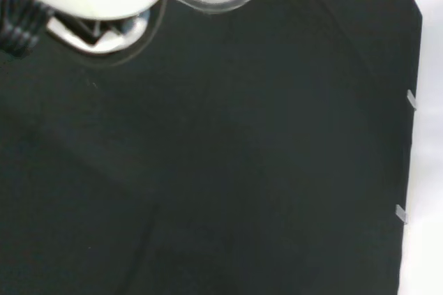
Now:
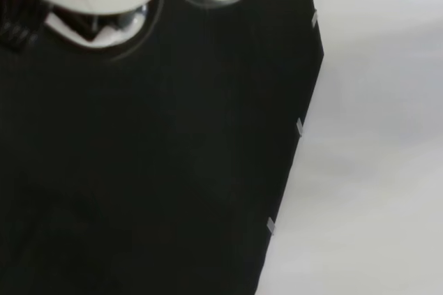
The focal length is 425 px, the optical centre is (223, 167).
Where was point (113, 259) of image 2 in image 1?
[229, 268]
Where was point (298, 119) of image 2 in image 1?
[409, 91]
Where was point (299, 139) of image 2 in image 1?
[414, 113]
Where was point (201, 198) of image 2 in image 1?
[312, 194]
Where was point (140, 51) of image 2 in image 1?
[215, 54]
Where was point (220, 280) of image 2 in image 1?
[354, 280]
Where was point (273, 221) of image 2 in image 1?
[402, 208]
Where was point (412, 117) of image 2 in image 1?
out of view
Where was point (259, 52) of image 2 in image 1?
[346, 29]
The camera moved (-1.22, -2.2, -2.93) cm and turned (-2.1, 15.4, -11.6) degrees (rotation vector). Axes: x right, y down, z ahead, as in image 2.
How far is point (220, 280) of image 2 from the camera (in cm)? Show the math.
Same point in image 1: (354, 280)
Lens distortion: small
With the camera's turn undone = (354, 280) rotated by (2.1, -15.4, 11.6) degrees = (214, 271)
Shift in y = 271 - 280 = -9 px, too small to triangulate
Depth by eye ≈ 67.1 cm
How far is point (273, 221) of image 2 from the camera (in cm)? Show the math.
Same point in image 1: (402, 208)
Lens distortion: small
With the camera's turn undone = (402, 208) rotated by (2.1, -15.4, 11.6) degrees = (270, 212)
Shift in y = 212 - 221 = -9 px, too small to triangulate
Depth by eye ≈ 86.1 cm
